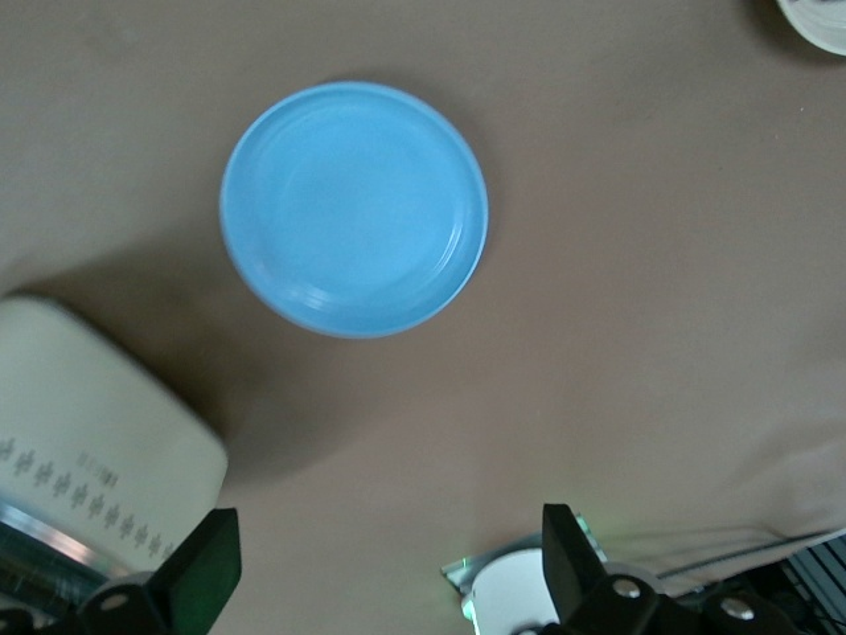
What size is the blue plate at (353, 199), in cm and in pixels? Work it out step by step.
Physical size ≈ 20.0 cm
Edges: (221, 209), (487, 209)
Size in pixels = 487 − 221 = 266 px
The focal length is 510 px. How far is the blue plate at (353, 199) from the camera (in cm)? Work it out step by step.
Distance from the camera = focal length × physical size / size in pixels = 510 × 20.0 / 266 = 38.3 cm
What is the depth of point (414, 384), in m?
0.503
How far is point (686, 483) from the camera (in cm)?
61.3
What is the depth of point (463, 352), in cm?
48.8
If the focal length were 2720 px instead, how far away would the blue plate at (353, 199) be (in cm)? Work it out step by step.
Distance from the camera = focal length × physical size / size in pixels = 2720 × 20.0 / 266 = 204.5 cm
